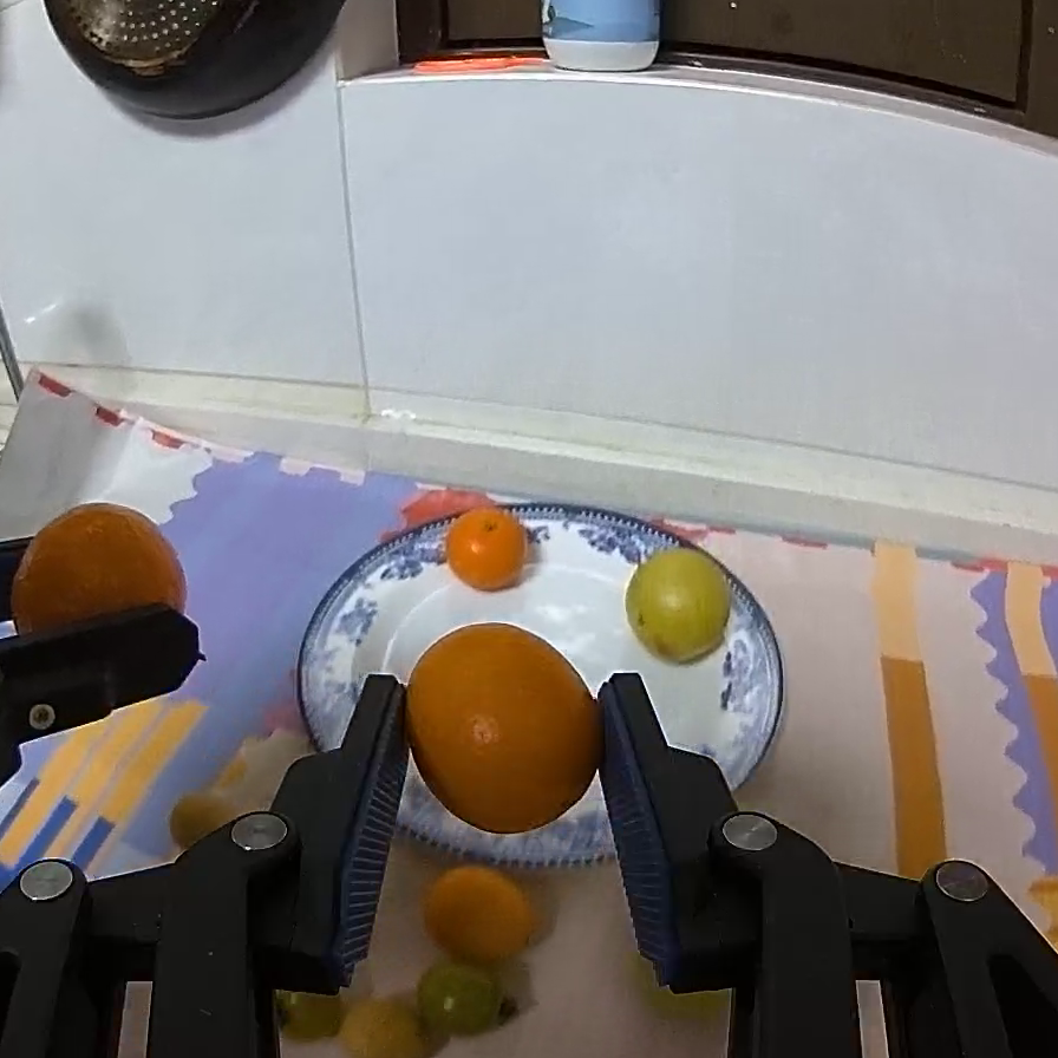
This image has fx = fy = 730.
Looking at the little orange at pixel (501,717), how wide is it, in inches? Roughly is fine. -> 1 inch
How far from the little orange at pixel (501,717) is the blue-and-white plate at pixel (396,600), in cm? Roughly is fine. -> 26 centimetres
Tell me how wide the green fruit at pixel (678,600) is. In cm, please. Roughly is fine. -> 5 centimetres
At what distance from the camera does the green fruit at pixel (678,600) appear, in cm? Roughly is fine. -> 31 centimetres
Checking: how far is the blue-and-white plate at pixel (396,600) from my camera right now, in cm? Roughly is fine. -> 36 centimetres
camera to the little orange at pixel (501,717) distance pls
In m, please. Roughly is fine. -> 0.10 metres
